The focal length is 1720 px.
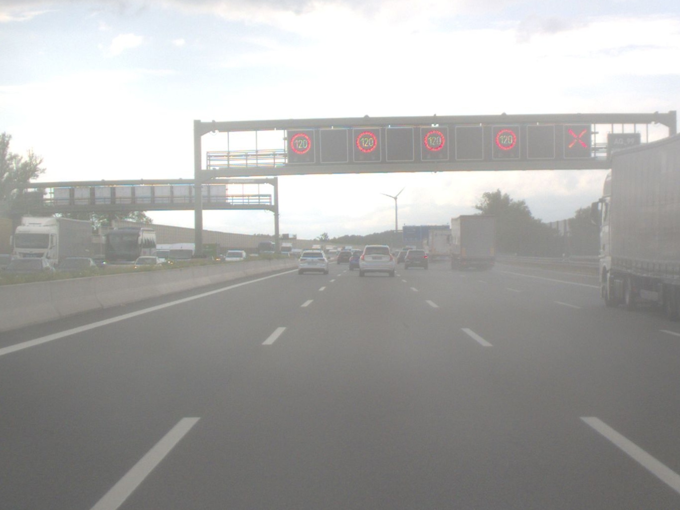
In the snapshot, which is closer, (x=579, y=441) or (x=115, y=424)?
(x=579, y=441)

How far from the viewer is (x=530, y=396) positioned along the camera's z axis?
58.3ft

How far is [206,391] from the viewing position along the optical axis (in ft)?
59.6

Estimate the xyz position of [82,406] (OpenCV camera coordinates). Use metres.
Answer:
(-2.48, 1.45, 16.59)

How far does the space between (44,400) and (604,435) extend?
5.97m

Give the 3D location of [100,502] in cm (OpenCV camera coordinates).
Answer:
(-143, 147, 1027)

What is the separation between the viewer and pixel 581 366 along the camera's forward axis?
883 inches

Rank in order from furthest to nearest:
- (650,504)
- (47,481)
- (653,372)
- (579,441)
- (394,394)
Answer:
(653,372) → (394,394) → (579,441) → (47,481) → (650,504)

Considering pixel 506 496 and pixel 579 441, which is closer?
pixel 506 496

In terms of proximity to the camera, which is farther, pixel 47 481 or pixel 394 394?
pixel 394 394

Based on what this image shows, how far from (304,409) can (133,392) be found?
2573 mm

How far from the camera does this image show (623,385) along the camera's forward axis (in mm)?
19374

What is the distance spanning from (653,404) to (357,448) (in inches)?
197

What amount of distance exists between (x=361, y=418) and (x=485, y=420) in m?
1.14

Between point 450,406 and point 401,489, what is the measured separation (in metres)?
5.74

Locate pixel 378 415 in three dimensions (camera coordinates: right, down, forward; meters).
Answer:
(0.35, 1.46, 15.64)

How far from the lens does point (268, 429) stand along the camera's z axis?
14.6 m

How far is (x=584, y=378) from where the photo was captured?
20.4m

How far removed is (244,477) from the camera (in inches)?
450

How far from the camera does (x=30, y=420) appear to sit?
15.3 metres

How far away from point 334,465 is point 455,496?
5.94 feet

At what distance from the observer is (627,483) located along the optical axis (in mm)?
11179

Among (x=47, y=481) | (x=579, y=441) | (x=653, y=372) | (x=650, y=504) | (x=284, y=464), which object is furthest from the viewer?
(x=653, y=372)
